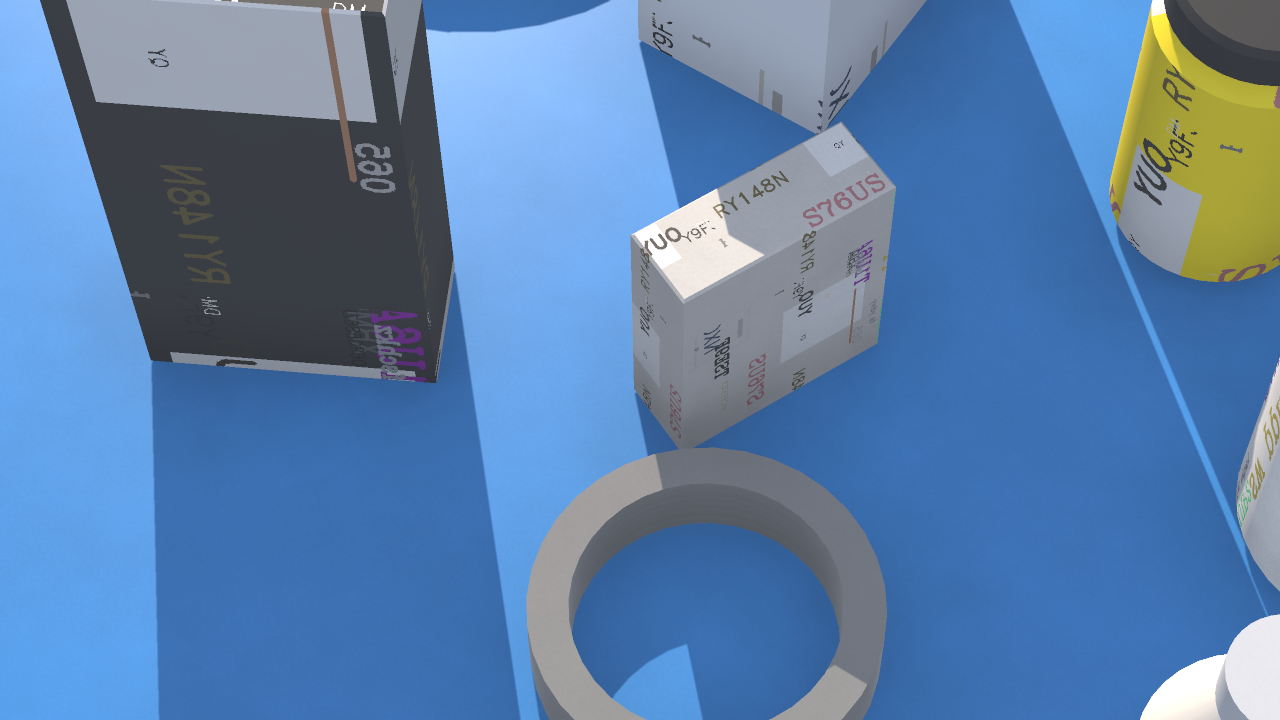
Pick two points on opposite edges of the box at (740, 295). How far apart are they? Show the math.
Physical size: about 8.8 cm
Opposite edges: (633, 357), (892, 210)
Apparent size = sqrt((892 - 633)^2 + (357 - 210)^2) = 298 px
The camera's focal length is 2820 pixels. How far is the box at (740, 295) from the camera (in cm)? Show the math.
Depth = focal length * physical size / apparent size = 2820 * 8.8 / 298 = 83.3 cm
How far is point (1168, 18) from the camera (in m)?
0.779
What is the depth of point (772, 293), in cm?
78.0
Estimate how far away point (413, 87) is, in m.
0.744
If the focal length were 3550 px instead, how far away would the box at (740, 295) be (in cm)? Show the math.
Depth = focal length * physical size / apparent size = 3550 * 8.8 / 298 = 104.8 cm
